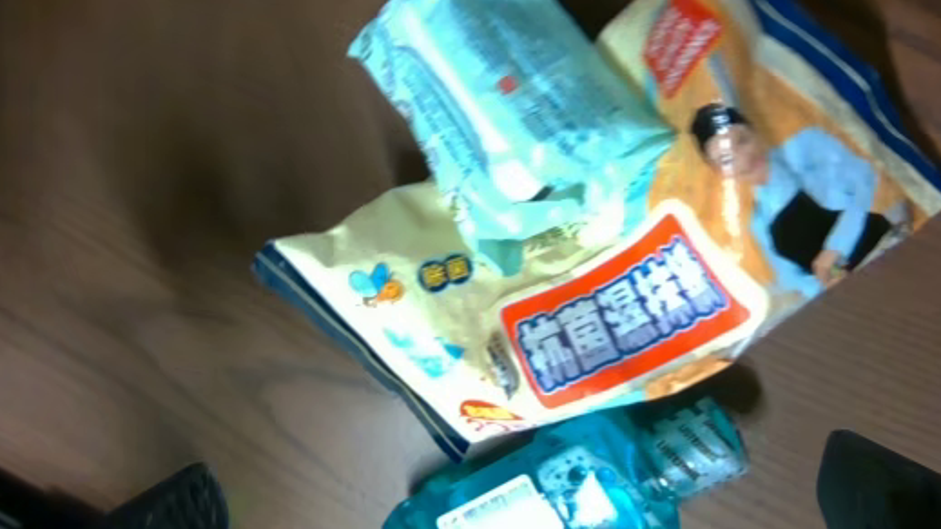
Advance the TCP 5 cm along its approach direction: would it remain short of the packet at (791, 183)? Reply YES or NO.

YES

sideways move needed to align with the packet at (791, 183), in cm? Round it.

9 cm right.

